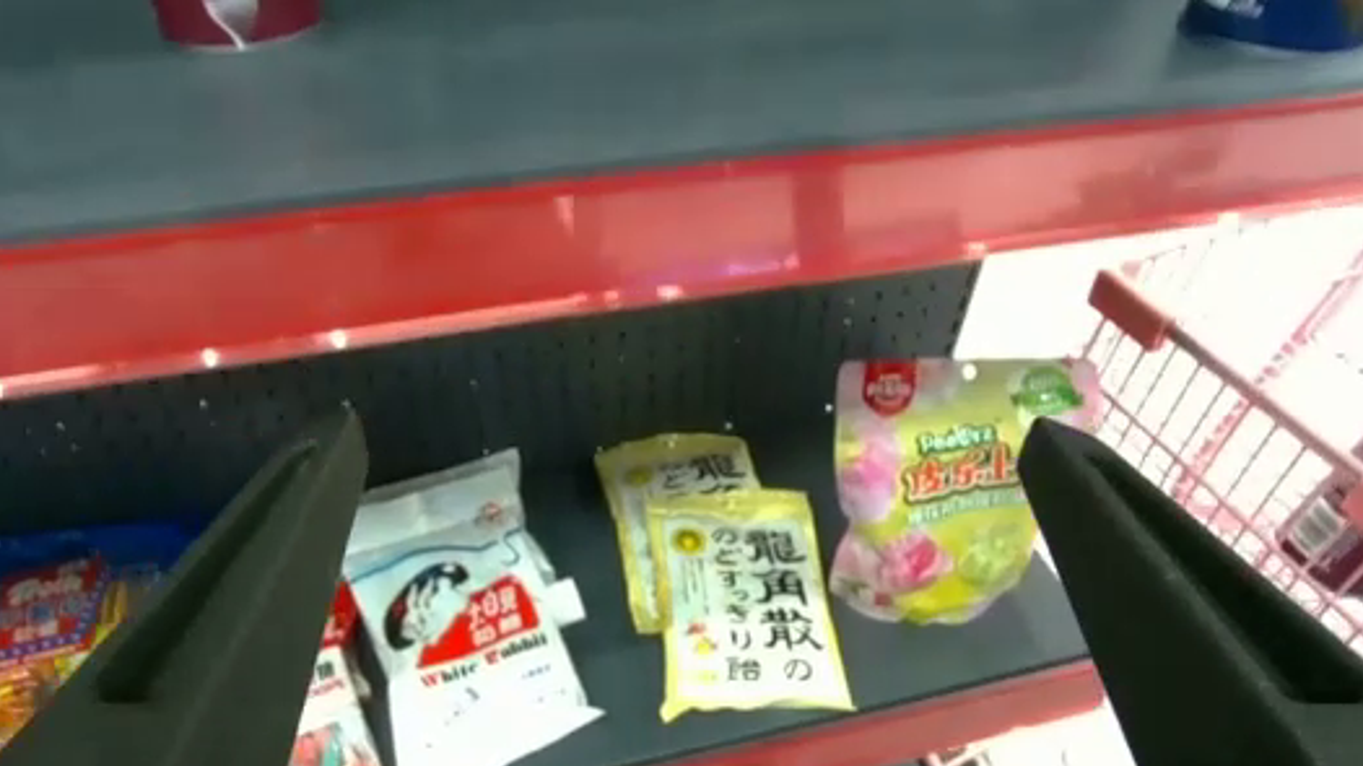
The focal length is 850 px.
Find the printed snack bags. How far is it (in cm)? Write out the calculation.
Location: (754, 598)
Opposite edges: (659, 608), (828, 594)
Size in the image = sqrt((828 - 659)^2 + (608 - 594)^2) = 170 px
True size ≈ 12.6 cm
Distance = focal length * true size / size in the image = 850 * 12.6 / 170 = 63.0 cm
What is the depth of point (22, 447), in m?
0.605
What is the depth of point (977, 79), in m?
0.298
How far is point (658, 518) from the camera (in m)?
0.666
